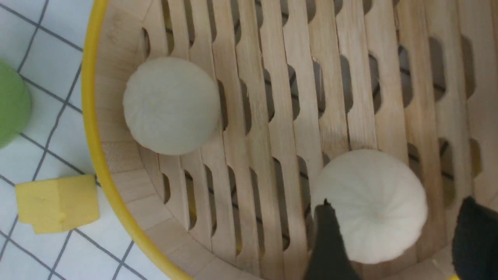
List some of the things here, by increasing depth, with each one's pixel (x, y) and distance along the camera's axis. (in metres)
white steamed bun: [379, 204]; 0.150 m
white steamed bun: [172, 106]; 0.174 m
bamboo steamer basket: [304, 84]; 0.195 m
yellow block: [65, 203]; 0.235 m
green round object: [15, 103]; 0.247 m

